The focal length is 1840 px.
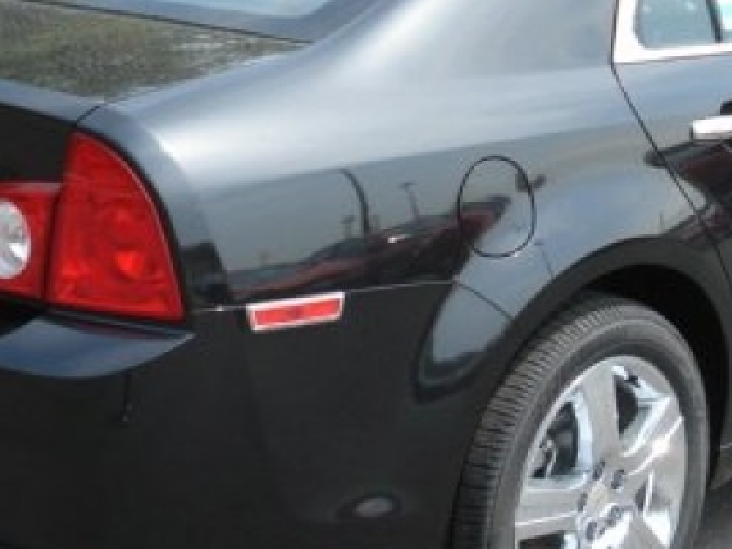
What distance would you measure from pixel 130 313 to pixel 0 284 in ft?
0.80

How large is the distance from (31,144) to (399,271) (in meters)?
0.62

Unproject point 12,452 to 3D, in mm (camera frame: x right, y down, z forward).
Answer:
(-546, 274, 2869)

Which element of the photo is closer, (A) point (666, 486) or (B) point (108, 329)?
(B) point (108, 329)

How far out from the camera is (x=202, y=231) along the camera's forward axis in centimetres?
281

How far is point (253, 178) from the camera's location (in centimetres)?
288

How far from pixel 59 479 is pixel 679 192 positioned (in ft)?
4.33

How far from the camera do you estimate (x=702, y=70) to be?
3.62 m

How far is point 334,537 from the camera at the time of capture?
3017 millimetres

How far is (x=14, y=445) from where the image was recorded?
9.39 feet

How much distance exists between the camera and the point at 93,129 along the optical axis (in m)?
2.84

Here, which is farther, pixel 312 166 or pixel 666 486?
pixel 666 486

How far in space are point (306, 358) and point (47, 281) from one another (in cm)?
42

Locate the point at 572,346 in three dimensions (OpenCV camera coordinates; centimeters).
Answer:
(37, 13, 327)

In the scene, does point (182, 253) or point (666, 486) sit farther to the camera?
point (666, 486)

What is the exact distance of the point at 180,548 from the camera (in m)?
2.88

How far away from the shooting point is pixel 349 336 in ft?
9.71

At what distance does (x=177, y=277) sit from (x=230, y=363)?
0.51 ft

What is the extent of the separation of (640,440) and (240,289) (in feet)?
3.36

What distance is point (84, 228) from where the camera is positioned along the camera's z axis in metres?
2.84

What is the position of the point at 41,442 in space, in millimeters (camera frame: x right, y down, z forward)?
(-495, 256, 2834)
